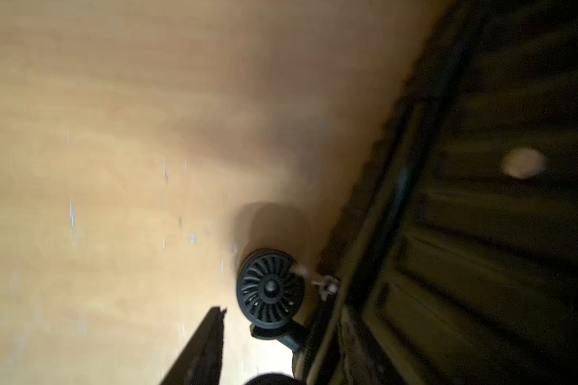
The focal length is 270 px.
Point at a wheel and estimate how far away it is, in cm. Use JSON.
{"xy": [268, 288], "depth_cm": 22.6}
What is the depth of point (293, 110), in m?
0.25
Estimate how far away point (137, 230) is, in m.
0.23
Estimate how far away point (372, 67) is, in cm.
25.6
